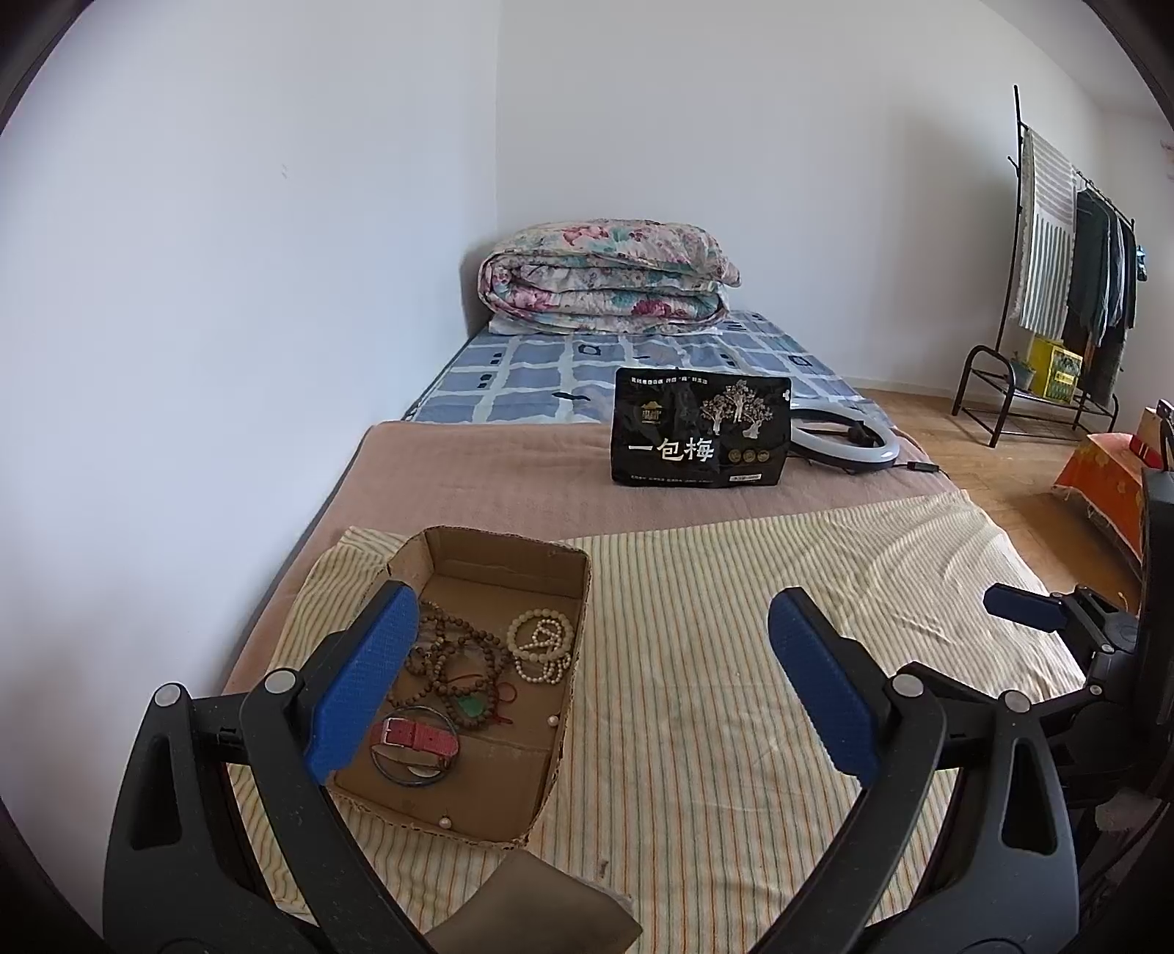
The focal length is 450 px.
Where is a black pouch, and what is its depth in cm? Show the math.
Pixel: (701, 430)
Opposite edges: (700, 487), (703, 371)
Size in pixels = √((703 - 700)² + (487 - 371)²) = 116 px
True size ≈ 15.0 cm
Distance = focal length × true size / size in pixels = 450 × 15.0 / 116 = 58.2 cm
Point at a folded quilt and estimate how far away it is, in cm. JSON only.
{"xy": [610, 279], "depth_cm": 120.1}
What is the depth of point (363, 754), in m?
0.26
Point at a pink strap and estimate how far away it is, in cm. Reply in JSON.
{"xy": [415, 736], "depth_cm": 23.8}
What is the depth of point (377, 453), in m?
0.63
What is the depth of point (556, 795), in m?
0.26
